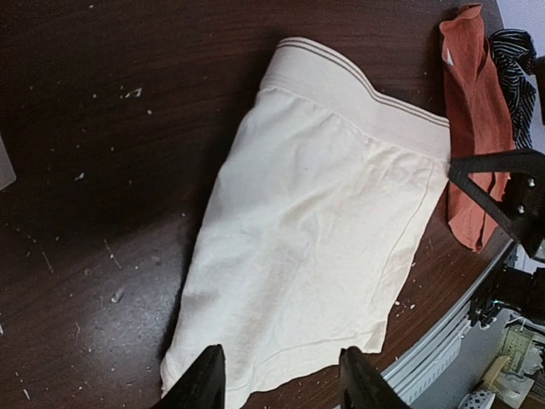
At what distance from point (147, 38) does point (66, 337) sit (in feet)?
0.57

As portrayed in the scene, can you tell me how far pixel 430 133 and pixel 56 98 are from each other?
0.24 metres

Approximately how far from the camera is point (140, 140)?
0.13 meters

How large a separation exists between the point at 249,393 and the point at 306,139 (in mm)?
175

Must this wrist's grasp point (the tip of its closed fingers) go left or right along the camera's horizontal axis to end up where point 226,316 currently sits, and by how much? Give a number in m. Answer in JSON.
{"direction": "left", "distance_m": 0.032}

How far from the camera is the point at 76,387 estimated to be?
0.13 meters

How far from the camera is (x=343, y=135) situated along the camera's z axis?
0.17m

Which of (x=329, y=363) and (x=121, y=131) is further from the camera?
(x=329, y=363)

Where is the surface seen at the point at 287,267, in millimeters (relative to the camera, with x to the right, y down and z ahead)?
(4, 34, 175)

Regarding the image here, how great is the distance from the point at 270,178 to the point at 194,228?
5.1 centimetres

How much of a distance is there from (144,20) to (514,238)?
0.28 metres

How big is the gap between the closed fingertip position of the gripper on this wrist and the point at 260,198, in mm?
87

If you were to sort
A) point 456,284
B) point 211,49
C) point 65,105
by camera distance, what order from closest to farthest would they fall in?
point 65,105, point 211,49, point 456,284

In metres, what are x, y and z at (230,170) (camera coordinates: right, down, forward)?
(-0.026, -0.022, 0.147)

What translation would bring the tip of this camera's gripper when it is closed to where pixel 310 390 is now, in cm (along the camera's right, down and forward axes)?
(2.6, 10.9, 13.2)

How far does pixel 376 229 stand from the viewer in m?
0.20

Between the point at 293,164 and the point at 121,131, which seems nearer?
the point at 121,131

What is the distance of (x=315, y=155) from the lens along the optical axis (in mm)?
164

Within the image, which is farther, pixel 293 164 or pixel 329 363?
pixel 329 363

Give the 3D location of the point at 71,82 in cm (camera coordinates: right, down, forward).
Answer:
(-10.6, -6.6, 10.8)

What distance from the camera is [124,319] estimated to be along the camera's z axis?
0.14m

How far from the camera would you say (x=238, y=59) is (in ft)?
0.49

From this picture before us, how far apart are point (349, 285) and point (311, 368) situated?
3.10 inches

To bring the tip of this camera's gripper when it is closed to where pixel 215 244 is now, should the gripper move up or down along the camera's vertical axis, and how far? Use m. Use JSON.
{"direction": "up", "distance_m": 0.035}

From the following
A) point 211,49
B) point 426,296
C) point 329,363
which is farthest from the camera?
point 426,296

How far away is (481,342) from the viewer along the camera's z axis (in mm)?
447

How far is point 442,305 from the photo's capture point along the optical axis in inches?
12.30
